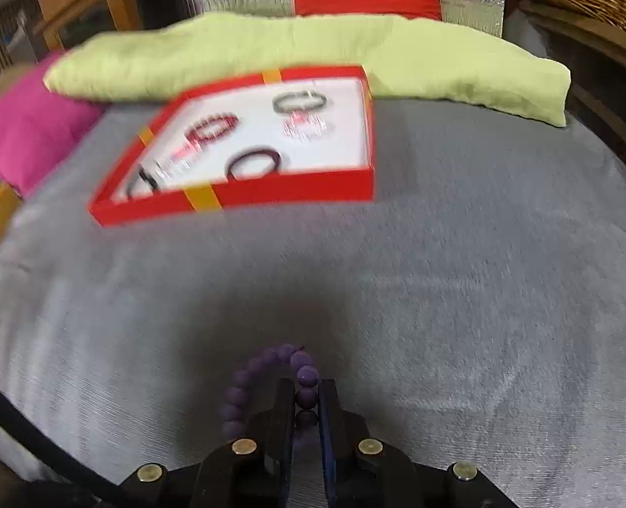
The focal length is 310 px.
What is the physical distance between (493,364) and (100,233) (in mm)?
334

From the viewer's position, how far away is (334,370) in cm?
14.3

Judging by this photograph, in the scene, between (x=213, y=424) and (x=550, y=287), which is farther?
(x=550, y=287)

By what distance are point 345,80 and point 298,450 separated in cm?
41.9

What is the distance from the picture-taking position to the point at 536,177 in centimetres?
24.2

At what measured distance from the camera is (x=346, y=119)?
0.298m

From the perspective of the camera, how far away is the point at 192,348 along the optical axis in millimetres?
159

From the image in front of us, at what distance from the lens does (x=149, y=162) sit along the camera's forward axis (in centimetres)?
31.5

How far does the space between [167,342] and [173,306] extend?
0.025 m

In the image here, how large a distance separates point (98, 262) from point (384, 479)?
267 mm

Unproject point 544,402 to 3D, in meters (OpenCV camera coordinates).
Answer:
(0.128, 0.072, 0.116)

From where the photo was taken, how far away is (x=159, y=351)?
16.0cm

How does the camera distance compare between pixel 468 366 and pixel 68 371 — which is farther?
pixel 68 371

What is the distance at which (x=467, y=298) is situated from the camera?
162mm

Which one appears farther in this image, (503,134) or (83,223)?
(503,134)

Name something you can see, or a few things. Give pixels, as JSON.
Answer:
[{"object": "purple bead bracelet", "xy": [243, 390]}]

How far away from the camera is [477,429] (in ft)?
0.375

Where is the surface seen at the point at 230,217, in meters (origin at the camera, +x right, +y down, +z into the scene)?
(-0.062, -0.029, 0.225)
